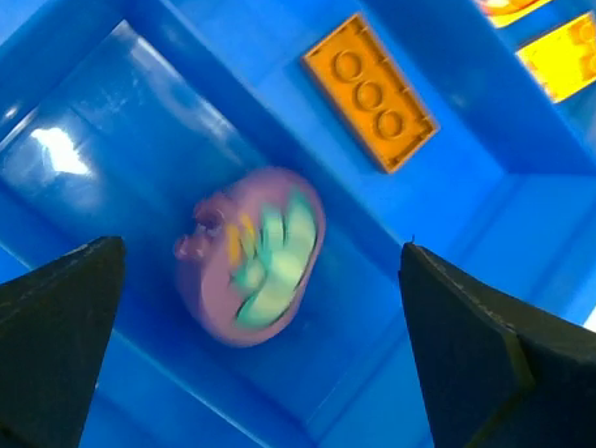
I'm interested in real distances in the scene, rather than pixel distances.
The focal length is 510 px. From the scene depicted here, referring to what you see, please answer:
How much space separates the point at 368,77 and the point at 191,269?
11.4 cm

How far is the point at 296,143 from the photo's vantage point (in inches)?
7.02

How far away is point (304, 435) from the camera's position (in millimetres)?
228

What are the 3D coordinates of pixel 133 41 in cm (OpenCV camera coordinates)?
(-6.5, -7.3, 19.8)

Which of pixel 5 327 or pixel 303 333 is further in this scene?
pixel 303 333

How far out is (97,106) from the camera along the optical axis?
19.6cm

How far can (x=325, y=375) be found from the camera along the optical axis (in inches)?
9.50

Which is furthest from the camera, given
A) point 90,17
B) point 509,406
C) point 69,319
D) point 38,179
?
point 38,179

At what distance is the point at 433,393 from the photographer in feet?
0.393

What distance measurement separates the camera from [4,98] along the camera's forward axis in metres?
0.146

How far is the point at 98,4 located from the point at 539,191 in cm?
19.7

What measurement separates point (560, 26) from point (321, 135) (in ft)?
0.443

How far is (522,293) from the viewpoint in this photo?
0.202 m

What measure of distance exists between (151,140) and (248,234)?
5.8cm

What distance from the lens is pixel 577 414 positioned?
0.064 metres

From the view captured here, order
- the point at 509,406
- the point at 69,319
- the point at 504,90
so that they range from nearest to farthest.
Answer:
1. the point at 509,406
2. the point at 69,319
3. the point at 504,90

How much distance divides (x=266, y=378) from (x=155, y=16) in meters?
0.156

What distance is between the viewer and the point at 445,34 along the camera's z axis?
0.690 feet

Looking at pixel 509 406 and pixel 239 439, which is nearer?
pixel 509 406

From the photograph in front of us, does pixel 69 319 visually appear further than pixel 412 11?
No

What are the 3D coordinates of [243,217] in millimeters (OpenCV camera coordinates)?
(-20, -3, 187)

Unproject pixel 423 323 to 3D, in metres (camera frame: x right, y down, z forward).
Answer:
(0.031, 0.024, 0.128)

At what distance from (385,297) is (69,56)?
0.170m
